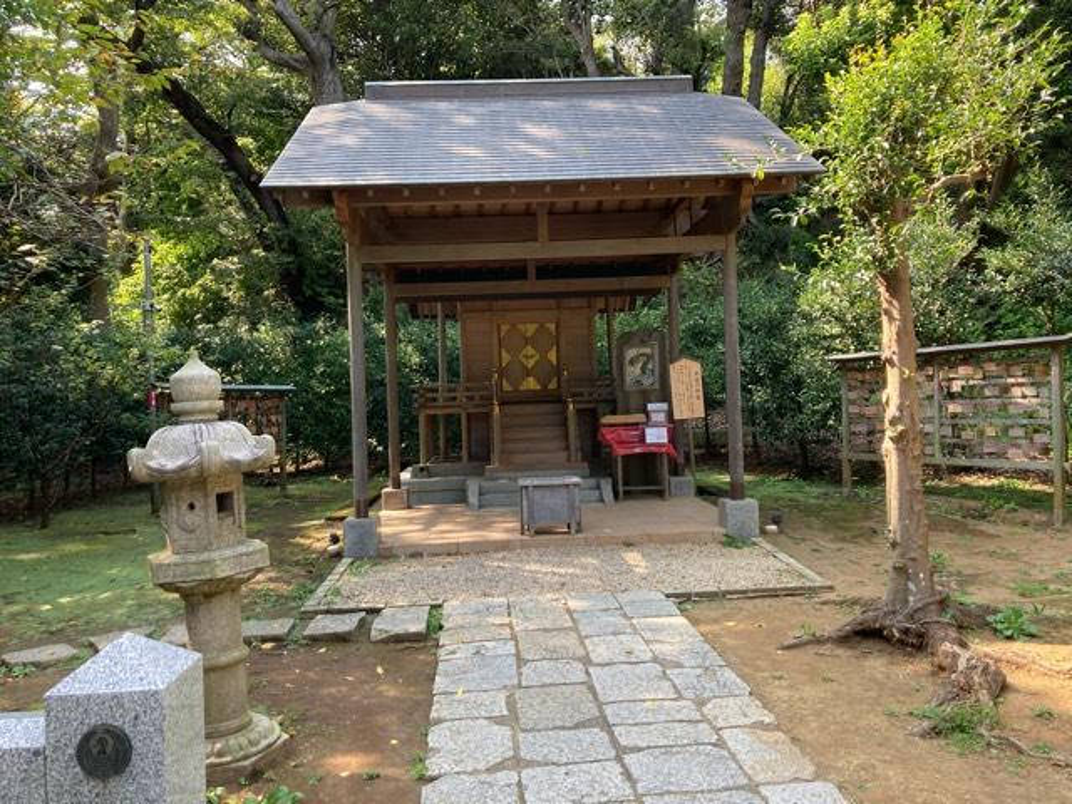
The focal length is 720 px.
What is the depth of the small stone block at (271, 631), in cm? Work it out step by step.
Opposite edges: (241, 629), (293, 626)
True size ≈ 36.8 cm
Size in the image = √((293 - 241)² + (629 - 626)²) = 52 px
Depth = focal length × true size / size in the image = 720 × 36.8 / 52 = 509.5 cm
